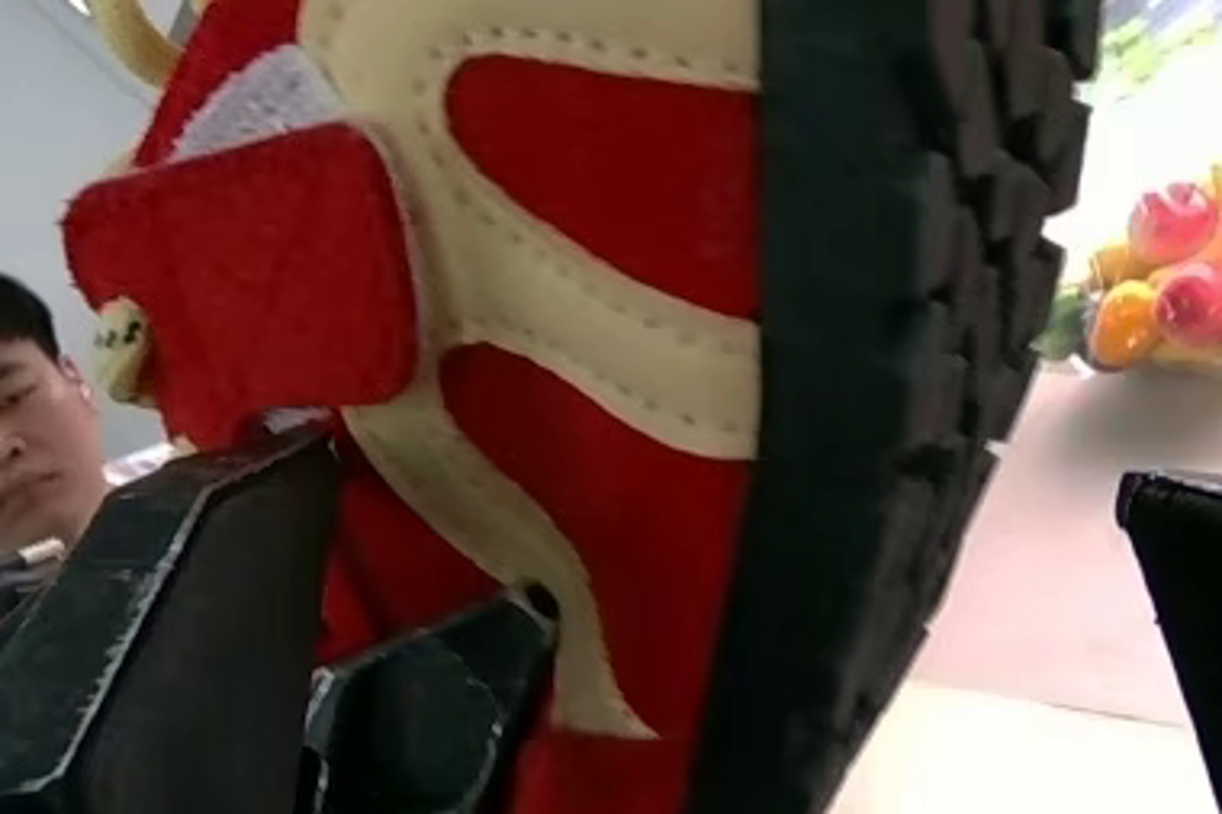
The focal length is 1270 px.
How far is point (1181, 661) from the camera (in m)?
0.10
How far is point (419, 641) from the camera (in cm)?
11.4
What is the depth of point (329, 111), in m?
0.10
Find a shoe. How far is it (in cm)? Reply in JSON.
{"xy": [615, 143], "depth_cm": 9.3}
